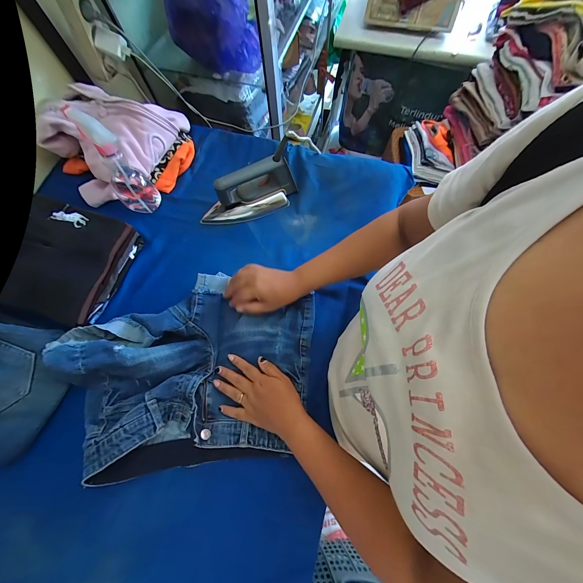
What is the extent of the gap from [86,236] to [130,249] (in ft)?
0.240

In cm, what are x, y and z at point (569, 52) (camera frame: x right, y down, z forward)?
(66.4, -57.1, 59.3)

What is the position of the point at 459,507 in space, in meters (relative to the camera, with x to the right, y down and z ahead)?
(0.104, 0.134, 0.154)

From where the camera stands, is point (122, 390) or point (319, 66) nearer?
point (122, 390)

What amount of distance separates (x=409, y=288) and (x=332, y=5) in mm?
1854

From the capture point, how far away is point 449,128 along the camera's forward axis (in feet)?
3.052

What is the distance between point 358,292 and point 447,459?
1.135ft

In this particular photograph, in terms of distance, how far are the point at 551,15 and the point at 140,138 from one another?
1.063 meters

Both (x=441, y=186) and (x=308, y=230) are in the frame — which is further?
(x=308, y=230)

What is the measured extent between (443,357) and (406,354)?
3.3 centimetres

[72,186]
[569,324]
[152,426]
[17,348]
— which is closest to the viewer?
[569,324]

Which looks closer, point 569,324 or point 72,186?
point 569,324

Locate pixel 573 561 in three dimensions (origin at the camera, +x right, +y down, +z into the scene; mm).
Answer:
(131, 126, 115)

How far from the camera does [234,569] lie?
0.378 m

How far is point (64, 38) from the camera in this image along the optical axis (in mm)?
570

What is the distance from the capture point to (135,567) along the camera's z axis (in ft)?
1.226

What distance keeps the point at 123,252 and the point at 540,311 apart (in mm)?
598

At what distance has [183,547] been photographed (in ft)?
1.287

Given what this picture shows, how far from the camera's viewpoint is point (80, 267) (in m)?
0.457

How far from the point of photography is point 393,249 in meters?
0.372

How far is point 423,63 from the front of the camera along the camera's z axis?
39.72 inches

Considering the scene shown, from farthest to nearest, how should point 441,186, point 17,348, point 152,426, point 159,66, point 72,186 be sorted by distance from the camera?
point 159,66 > point 72,186 > point 17,348 > point 152,426 > point 441,186

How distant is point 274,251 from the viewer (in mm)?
550
